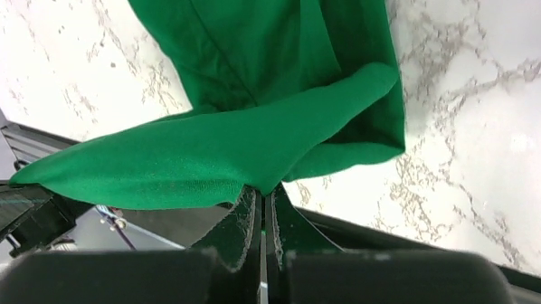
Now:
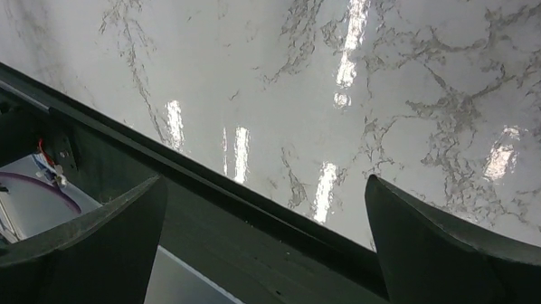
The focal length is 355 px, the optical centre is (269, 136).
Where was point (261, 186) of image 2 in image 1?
hidden
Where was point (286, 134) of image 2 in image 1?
hidden
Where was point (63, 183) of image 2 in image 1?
[123, 224]
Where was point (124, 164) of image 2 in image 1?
hidden
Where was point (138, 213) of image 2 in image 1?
on the gripper
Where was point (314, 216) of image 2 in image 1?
[319, 210]
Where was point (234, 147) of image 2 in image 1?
hidden
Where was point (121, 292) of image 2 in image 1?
on the gripper
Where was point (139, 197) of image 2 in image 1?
on the gripper
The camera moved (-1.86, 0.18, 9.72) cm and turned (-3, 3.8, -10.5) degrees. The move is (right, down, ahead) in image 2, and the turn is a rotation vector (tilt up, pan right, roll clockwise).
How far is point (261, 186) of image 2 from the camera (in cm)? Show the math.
Match in image 1: hidden, so can't triangulate
Estimated depth ≈ 27.8 cm
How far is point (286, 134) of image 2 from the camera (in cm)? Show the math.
Match in image 1: hidden, so can't triangulate
Estimated depth ≈ 24.0 cm
